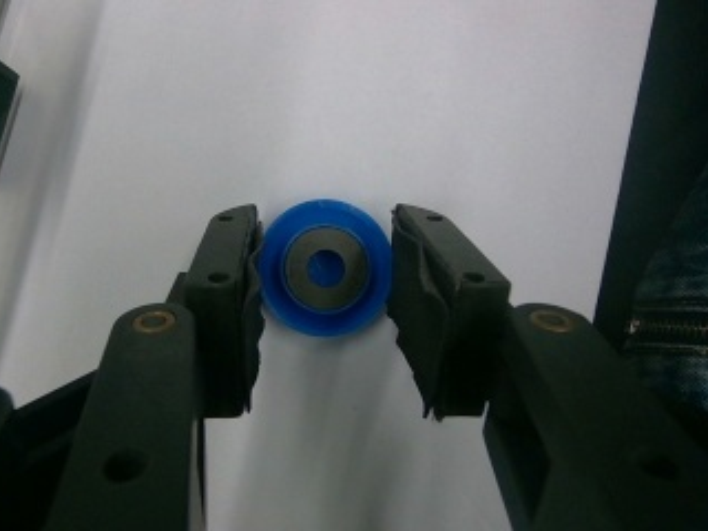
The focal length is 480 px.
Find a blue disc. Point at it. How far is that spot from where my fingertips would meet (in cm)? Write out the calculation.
Where the fingertips would meet: at (315, 244), depth ≈ 10.8 cm
Blue disc: at (324, 262), depth ≈ 9.7 cm
Forward = object depth - fingertip depth = 9.7 - 10.8 = -1.1 cm
Right of the fingertips ≈ 0.1 cm
Down from the fingertips ≈ 0.4 cm
Straight-line distance = sqrt(forward^2 + right^2 + down^2) = sqrt((-1.1)^2 + 0.1^2 + 0.4^2) = 1.2 cm
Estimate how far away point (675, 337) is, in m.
0.172
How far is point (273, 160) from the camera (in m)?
0.112
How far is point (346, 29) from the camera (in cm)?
11.4
